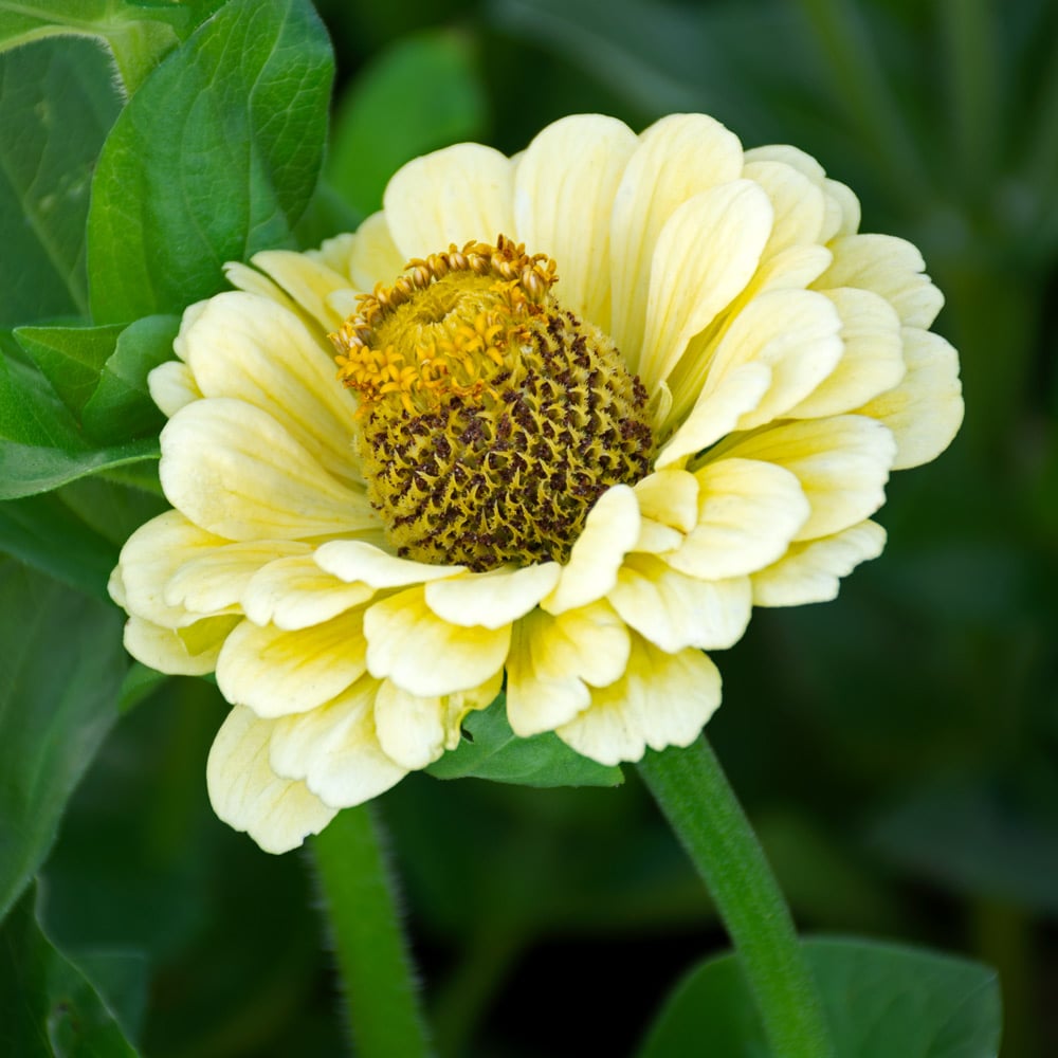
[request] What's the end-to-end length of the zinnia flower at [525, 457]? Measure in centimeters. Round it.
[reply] 7 centimetres
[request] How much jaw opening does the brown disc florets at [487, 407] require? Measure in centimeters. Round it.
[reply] 2 centimetres
